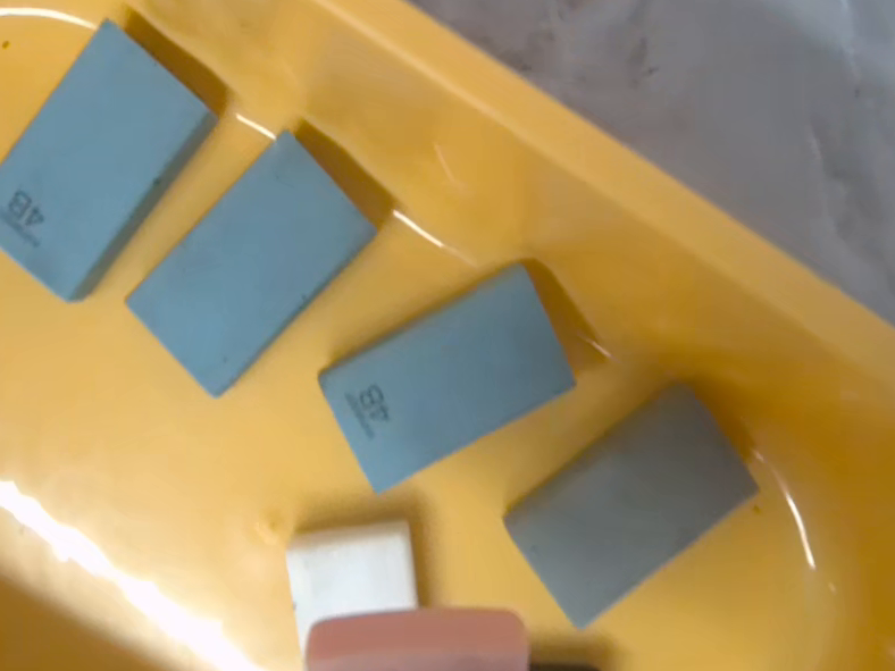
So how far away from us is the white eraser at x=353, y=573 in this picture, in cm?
14.9 cm

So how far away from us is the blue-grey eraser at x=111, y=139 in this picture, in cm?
14.2 cm

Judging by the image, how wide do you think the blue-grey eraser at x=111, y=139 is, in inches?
1.0 in

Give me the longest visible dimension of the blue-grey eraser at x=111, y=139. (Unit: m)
0.043 m

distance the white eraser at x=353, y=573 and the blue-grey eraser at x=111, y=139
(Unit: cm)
8.9 cm

